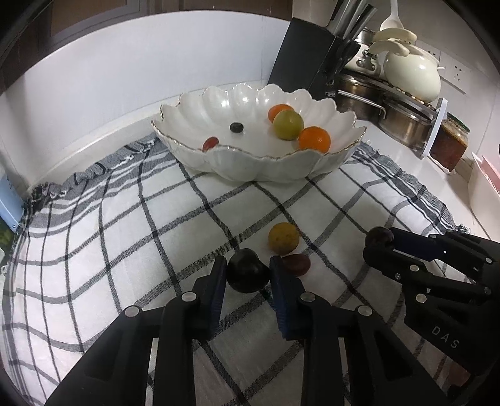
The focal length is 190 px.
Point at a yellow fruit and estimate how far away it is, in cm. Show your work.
Position in the image: (283, 234)
Endpoints: (268, 239), (299, 237)
Size in pixels = sqrt((299 - 268)^2 + (239 - 237)^2) = 31 px
Physical size ≈ 2.5 cm
Distance from the camera = focal length * physical size / size in pixels = 190 * 2.5 / 31 = 15.3 cm
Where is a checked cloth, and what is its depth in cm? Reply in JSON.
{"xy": [129, 231], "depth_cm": 17.4}
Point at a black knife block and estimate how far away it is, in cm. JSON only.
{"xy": [311, 55], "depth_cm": 25.0}
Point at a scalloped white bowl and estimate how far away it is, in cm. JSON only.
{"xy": [264, 161], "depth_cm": 14.9}
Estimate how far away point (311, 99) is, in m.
0.295
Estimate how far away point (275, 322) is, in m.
0.122
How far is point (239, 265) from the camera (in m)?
0.116
